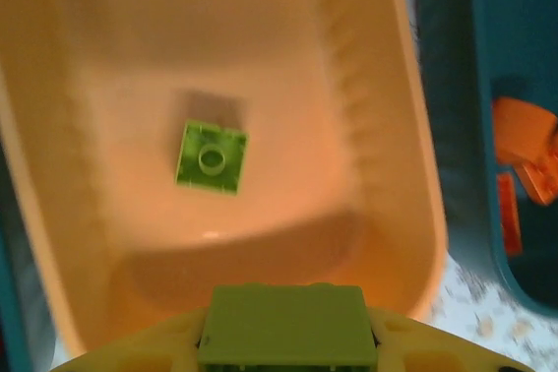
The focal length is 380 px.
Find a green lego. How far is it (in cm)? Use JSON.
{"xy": [287, 354], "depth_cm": 6.6}
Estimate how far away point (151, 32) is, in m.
0.199
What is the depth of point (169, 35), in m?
0.201
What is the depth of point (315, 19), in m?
0.215
